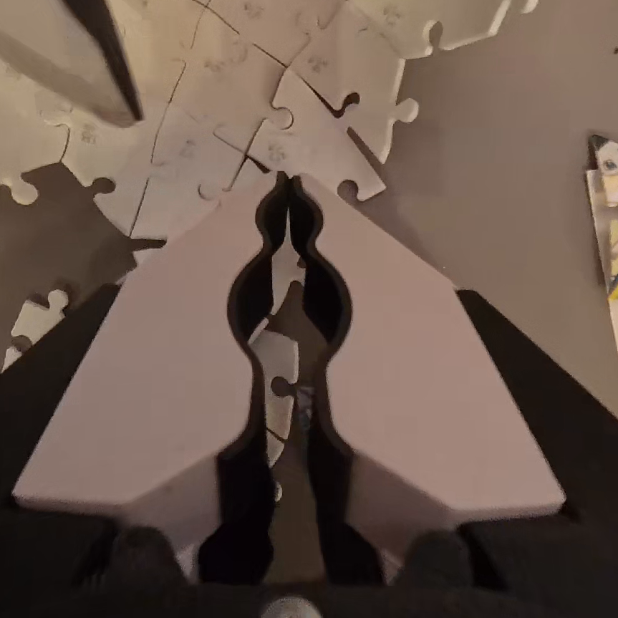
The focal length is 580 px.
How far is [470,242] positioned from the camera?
15.0 cm

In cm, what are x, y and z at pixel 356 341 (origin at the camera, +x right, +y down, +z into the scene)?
(0.7, 0.4, 8.7)

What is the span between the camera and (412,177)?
150 mm

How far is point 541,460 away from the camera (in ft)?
0.239

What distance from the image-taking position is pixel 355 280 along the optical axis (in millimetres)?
98

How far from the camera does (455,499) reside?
68 millimetres

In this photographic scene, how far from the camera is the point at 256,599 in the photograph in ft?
0.182

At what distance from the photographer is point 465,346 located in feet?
0.285

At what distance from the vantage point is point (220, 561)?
0.544ft

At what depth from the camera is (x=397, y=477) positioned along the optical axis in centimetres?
7.0
